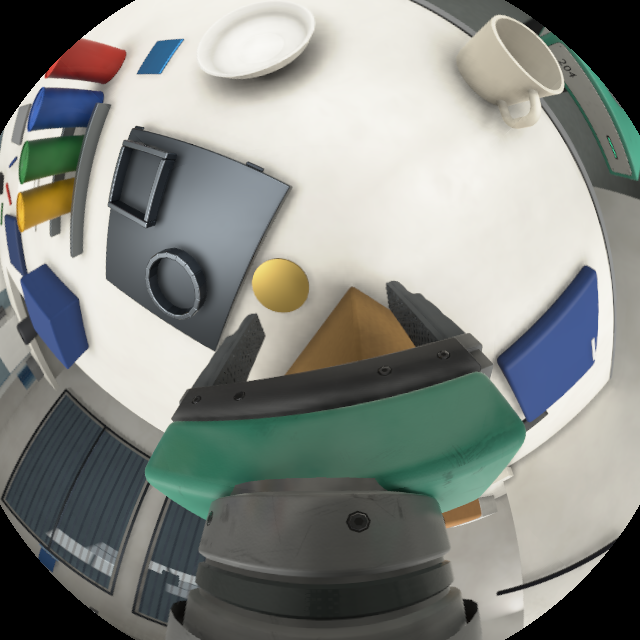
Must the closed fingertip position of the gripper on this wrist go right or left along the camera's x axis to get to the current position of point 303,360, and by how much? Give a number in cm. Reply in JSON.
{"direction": "left", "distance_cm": 2.2}

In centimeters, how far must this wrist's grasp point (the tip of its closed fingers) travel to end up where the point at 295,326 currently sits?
9.7

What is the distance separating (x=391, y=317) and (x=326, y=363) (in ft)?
0.308

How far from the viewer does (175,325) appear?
27.5 cm

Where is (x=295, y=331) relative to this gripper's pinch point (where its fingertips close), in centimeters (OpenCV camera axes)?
(-3.3, 2.3, 9.4)

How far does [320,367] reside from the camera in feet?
0.638

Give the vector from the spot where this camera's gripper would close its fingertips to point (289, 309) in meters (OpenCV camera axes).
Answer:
(-0.038, -0.004, 0.073)

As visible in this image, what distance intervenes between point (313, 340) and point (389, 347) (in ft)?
0.368

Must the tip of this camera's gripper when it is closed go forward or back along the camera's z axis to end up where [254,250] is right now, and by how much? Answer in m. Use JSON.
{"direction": "forward", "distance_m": 0.027}

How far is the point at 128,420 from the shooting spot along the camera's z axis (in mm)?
1747

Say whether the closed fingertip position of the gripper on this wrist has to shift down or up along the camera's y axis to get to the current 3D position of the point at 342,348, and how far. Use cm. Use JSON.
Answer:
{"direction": "down", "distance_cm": 3.0}

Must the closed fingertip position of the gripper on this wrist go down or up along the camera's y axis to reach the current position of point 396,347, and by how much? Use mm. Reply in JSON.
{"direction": "down", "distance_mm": 32}

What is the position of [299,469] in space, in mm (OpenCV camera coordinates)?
(-5, 34, 42)

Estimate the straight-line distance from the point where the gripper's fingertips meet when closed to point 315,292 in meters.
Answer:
0.068

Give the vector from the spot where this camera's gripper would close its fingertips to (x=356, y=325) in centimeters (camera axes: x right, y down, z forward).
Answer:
(2.6, 1.2, -1.3)

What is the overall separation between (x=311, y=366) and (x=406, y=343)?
0.316 feet

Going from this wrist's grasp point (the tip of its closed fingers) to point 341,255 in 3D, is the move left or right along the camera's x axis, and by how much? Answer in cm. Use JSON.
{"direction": "right", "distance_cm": 2.0}

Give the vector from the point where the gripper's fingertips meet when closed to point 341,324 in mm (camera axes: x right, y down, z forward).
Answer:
(17, 12, 17)

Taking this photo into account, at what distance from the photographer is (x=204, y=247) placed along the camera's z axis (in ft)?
0.698

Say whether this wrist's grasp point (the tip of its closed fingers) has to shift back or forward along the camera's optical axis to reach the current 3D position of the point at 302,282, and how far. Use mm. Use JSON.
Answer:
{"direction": "forward", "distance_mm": 54}
